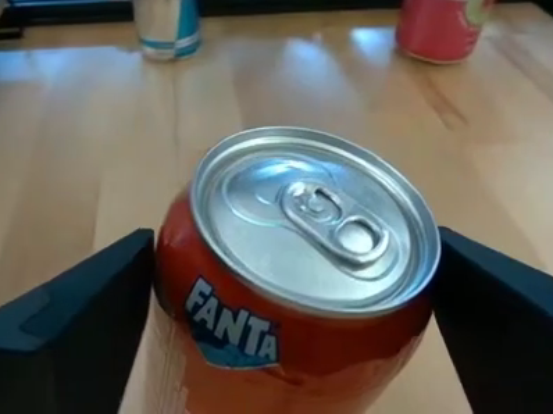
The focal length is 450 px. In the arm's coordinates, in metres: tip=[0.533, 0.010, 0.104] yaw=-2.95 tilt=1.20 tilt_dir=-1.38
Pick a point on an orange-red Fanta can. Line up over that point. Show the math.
Orange-red Fanta can: pixel (295, 260)
Where the gripper would land: (277, 247)
Error right in the picture ≈ 0.001 m
Error up in the picture ≈ -0.020 m
Picture right, in the arm's axes = (cos(yaw), sin(yaw)) = (cos(-2.95), sin(-2.95)) = (-0.982, -0.190)
Picture up, in the arm's axes = (-sin(yaw), cos(yaw)) = (0.190, -0.982)
Move = error right · picture right + error up · picture up = 0.001 · (-0.982, -0.190) + (-0.020) · (0.190, -0.982) = (-0.005, 0.019) m
New position = tip + move = (0.533, 0.010) + (-0.005, 0.019) = (0.528, 0.029) m
Length of the move = √((-0.005)² + 0.019²) = 0.01965 m
Lined up before the move (within 0.02 m)? 0.01965 < 0.02, so yes
